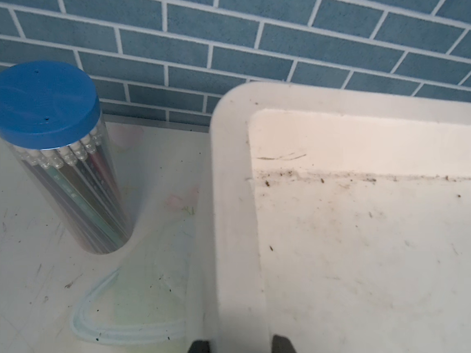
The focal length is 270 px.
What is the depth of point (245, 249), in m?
0.082
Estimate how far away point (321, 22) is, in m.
0.351
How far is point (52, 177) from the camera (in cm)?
20.8
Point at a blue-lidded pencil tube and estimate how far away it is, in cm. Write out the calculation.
Pixel: (40, 99)
Edge pixels: (33, 180), (104, 127)
Size in pixels = √((104 - 33)² + (180 - 127)²) = 89 px
True size ≈ 6.6 cm
Distance = focal length · true size / size in pixels = 270 · 6.6 / 89 = 20.0 cm
